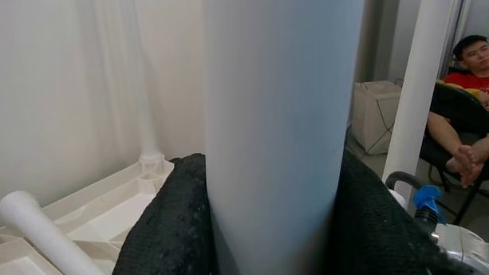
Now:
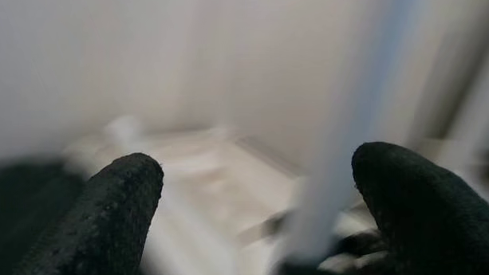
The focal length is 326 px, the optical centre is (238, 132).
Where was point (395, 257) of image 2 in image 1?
on the gripper
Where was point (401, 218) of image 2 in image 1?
on the gripper
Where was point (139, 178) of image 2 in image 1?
on the gripper
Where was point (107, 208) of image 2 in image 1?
on the gripper
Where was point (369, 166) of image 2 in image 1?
on the gripper
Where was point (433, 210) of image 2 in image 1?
on the gripper
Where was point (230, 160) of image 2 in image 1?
hidden
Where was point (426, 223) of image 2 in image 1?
on the gripper
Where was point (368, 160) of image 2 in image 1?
on the gripper
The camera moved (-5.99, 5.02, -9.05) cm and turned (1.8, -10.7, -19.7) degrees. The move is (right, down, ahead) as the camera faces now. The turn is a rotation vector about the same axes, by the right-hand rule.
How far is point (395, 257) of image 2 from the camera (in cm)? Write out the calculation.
In image 1: it moves with the camera, so can't triangulate
Depth by eye: about 7.6 cm
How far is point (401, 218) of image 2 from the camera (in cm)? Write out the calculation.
In image 1: it moves with the camera, so can't triangulate
Depth by eye: about 7.7 cm
